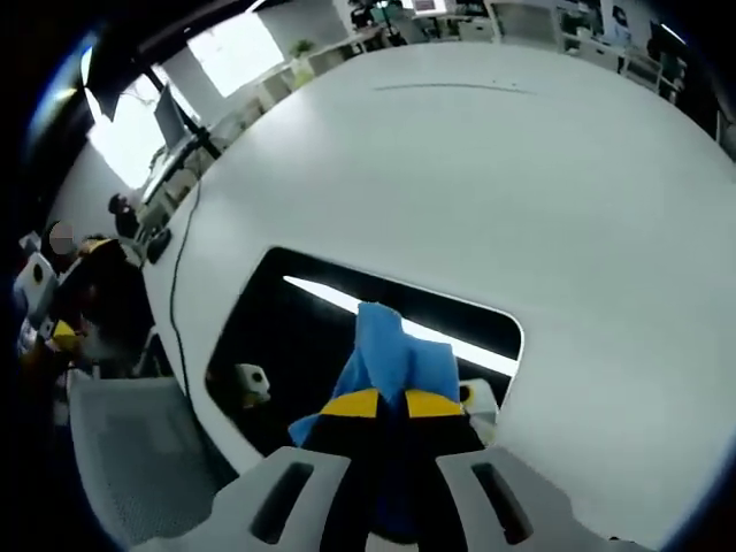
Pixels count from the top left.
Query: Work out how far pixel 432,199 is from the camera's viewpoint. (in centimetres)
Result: 18.8 cm
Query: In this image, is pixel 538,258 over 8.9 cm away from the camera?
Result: yes
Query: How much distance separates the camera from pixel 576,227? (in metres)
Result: 0.137 m
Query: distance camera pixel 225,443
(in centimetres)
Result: 14.5 cm
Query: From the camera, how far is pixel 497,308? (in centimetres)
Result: 13.5 cm
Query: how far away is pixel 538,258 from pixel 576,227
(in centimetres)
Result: 4.9 cm
